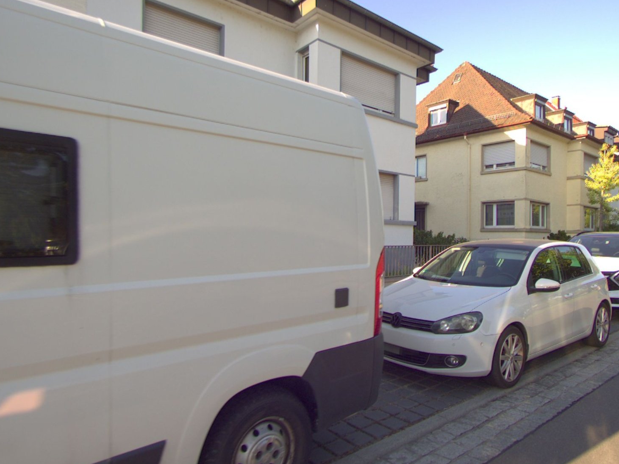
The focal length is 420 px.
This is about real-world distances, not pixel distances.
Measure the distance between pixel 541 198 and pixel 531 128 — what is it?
3553 mm

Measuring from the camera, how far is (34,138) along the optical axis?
163 cm

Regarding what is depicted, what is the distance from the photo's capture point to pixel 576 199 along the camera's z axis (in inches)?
918

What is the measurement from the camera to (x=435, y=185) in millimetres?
24706

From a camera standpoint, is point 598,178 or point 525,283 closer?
point 525,283

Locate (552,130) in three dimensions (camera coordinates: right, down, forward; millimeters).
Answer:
(12911, -5191, 21638)

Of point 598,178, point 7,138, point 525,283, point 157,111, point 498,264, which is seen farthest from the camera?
point 598,178

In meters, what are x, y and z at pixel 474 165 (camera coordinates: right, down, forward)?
(9.10, -3.51, 22.68)

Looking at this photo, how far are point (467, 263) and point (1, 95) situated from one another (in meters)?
5.93

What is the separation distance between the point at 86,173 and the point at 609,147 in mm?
32261

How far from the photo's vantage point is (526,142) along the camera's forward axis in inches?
805

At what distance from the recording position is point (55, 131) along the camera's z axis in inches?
65.2

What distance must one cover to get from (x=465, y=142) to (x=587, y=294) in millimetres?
19410

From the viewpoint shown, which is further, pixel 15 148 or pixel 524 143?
pixel 524 143

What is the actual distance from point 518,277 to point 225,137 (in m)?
3.83

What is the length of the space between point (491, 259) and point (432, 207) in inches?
777

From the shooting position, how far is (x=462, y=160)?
76.3ft

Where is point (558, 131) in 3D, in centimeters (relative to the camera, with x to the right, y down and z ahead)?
(1346, -523, 2199)

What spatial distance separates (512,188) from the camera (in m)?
21.0

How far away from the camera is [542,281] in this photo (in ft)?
14.9

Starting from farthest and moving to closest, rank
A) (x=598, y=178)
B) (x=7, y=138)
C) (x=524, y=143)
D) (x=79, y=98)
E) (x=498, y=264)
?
1. (x=598, y=178)
2. (x=524, y=143)
3. (x=498, y=264)
4. (x=79, y=98)
5. (x=7, y=138)

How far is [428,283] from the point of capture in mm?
4848

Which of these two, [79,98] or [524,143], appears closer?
[79,98]
